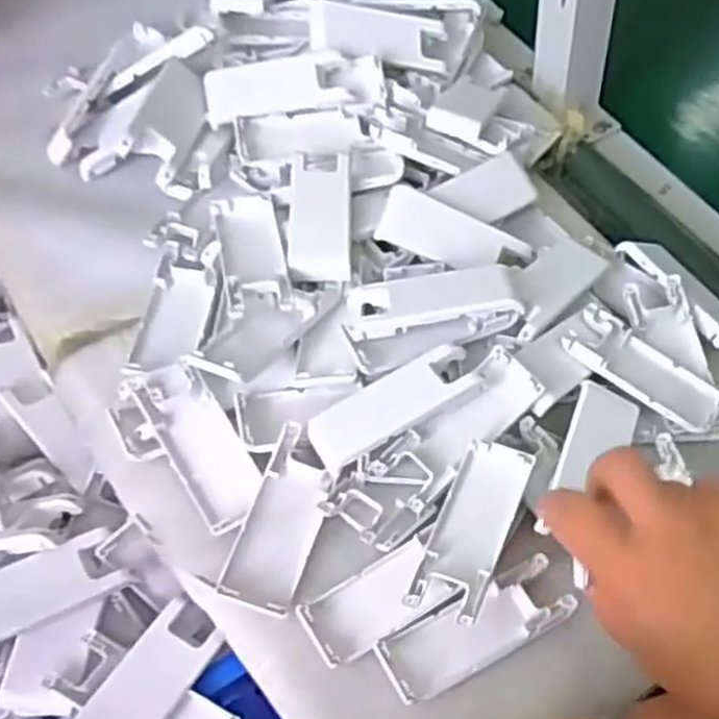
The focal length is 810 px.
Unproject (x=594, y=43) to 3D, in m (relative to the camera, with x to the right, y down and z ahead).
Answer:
(0.182, -0.230, 0.630)

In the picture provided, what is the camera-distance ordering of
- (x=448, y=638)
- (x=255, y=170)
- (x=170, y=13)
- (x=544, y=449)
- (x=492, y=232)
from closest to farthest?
(x=448, y=638) → (x=544, y=449) → (x=492, y=232) → (x=255, y=170) → (x=170, y=13)

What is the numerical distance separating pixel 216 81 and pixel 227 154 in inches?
2.24

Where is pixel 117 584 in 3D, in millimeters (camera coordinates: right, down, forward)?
(-136, 135, 490)

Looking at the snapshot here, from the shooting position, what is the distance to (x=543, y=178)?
24.76 inches

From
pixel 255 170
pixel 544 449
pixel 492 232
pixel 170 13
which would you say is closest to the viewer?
pixel 544 449

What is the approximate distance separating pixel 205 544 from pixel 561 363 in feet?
0.753

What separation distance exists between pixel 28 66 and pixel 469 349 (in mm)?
443

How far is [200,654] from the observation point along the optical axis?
0.457 metres

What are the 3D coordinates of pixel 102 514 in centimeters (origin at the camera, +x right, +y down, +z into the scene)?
(-15.3, 10.1, 53.0)

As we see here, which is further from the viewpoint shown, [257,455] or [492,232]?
[492,232]

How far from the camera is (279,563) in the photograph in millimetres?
439

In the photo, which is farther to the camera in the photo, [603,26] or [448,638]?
[603,26]

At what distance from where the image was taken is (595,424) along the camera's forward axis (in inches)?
17.93

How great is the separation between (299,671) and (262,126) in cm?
38.4

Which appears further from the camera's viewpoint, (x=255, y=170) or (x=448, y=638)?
(x=255, y=170)

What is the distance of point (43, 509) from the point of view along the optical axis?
50.9 cm

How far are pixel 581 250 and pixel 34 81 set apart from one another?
0.442 m

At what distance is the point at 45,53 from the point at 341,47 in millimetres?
253

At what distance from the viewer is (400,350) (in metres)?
0.489

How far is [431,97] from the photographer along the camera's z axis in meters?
0.626

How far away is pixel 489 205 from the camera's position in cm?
56.9

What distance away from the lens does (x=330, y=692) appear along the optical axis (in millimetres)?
399
